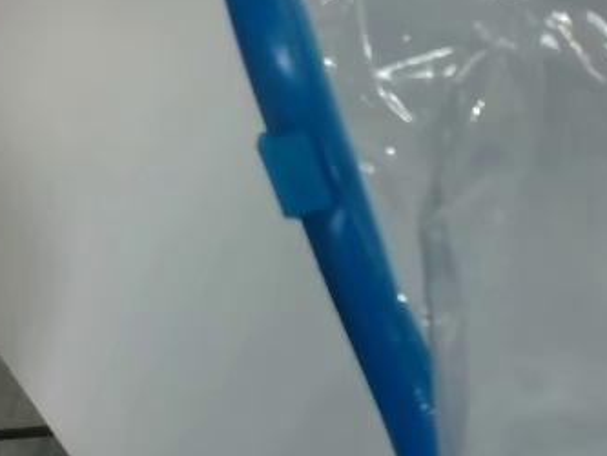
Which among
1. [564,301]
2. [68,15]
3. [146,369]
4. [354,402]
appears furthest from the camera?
[68,15]

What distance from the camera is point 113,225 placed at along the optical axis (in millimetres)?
427

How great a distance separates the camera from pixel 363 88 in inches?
12.21

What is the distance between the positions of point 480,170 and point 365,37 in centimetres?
5.6

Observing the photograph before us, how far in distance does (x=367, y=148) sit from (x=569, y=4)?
67 millimetres

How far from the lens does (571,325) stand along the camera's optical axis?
26.3 centimetres

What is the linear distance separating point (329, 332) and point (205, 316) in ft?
0.204

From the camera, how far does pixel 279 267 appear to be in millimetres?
353

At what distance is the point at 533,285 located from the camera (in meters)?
0.271

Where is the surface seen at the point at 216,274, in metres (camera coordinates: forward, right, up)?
(0.377, -0.029, -0.016)

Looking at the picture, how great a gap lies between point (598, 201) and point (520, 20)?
5.3cm

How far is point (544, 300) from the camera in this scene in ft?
0.882

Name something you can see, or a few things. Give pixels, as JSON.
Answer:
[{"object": "strip", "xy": [347, 270]}, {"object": "small blue slider", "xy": [292, 174]}]

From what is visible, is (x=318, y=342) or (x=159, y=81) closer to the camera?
(x=318, y=342)

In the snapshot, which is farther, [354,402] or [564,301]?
[354,402]

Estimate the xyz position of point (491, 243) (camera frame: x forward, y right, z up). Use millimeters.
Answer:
(279, 48, -4)

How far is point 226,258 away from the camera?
0.373 meters

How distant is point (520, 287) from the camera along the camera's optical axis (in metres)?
0.273
